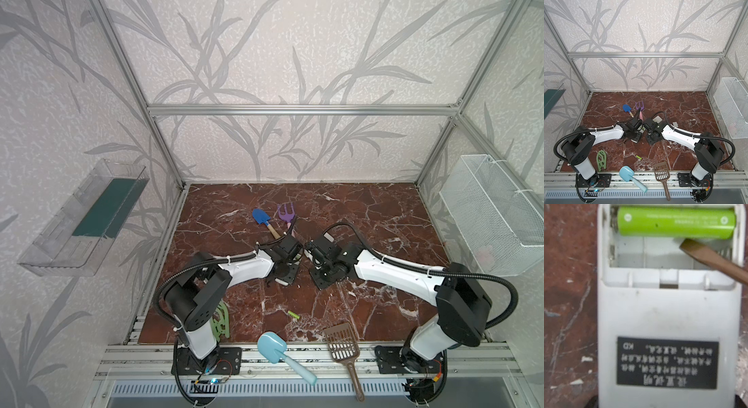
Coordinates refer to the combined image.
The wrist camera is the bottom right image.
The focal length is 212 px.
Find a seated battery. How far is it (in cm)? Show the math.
Location: (675, 223)
Edges: (616, 220), (735, 224)
Size in the image = sqrt((735 - 616)**2 + (224 - 220)**2) = 119 px
Actual size ~ 4.2 cm
Distance = focal length * actual size / size in the image = 212 * 4.2 / 119 = 7.5 cm
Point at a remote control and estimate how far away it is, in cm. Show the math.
Location: (669, 309)
Edges: (597, 331), (739, 331)
Size in the image = 739 - 597 = 142 px
Actual size ~ 5.1 cm
Distance = focal length * actual size / size in the image = 212 * 5.1 / 142 = 7.6 cm
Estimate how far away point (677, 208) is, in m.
0.075
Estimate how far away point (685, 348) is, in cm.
7.6
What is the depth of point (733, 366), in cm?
7.8
